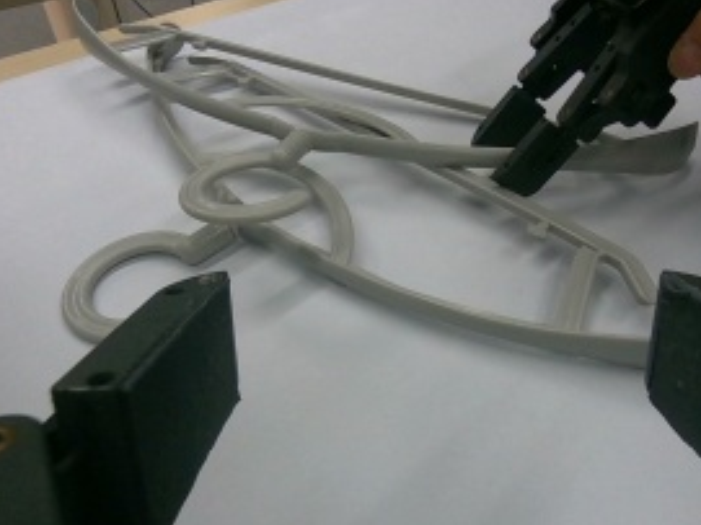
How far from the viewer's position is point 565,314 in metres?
0.230

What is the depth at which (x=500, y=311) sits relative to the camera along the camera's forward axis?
246 mm

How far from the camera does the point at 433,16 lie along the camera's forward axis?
0.503m

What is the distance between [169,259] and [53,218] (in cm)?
7.4

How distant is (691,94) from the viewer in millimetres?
396

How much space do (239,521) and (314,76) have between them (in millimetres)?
323

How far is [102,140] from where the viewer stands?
35.6 centimetres

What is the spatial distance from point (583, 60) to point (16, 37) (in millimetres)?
2320

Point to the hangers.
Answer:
[278, 200]

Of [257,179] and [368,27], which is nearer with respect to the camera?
[257,179]

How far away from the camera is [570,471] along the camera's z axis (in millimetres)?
192

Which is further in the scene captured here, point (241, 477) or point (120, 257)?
point (120, 257)

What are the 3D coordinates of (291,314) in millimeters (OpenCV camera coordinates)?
(-25, 23, 249)

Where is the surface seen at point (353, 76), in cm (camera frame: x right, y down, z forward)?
(0.3, -13.1, 39.8)

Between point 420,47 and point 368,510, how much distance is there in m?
0.375

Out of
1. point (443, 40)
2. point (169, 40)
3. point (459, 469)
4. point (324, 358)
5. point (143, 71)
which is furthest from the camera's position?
point (443, 40)

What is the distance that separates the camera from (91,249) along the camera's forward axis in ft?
0.929

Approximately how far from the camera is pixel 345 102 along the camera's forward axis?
0.389 metres
